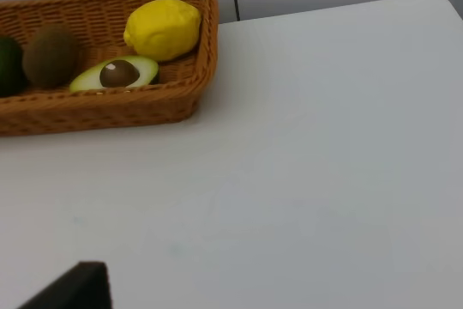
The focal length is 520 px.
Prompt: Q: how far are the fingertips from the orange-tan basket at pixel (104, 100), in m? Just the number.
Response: 0.418

